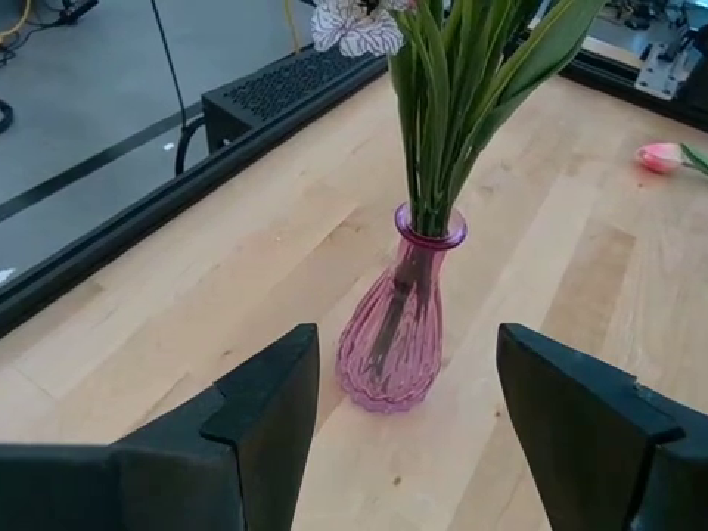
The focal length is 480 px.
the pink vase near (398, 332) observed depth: 11 in
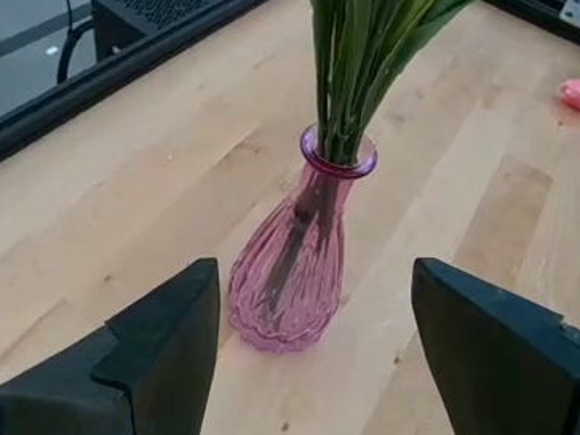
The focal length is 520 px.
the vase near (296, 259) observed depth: 11 in
